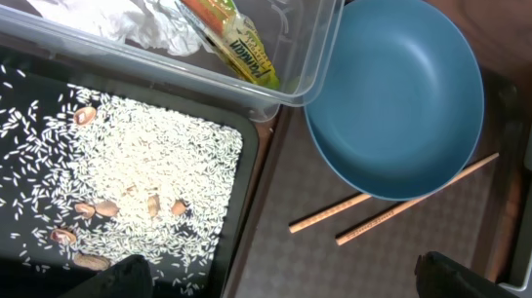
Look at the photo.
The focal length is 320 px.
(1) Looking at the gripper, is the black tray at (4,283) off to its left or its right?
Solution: Going by the photo, left.
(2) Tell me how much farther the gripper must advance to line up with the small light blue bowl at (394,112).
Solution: Roughly 273 mm.
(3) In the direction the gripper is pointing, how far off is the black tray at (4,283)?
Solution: Close to 114 mm.
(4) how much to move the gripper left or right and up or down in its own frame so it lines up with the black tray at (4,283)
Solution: Aligning the claw with the black tray at (4,283) in the tool frame takes 227 mm to the left and 134 mm down.
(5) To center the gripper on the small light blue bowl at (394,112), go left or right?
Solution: The small light blue bowl at (394,112)? right.
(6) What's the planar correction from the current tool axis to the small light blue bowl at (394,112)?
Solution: It's 128 mm to the right and 38 mm down in the gripper's frame.
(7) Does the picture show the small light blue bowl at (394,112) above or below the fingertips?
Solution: The small light blue bowl at (394,112) appears above the fingertips in the picture.
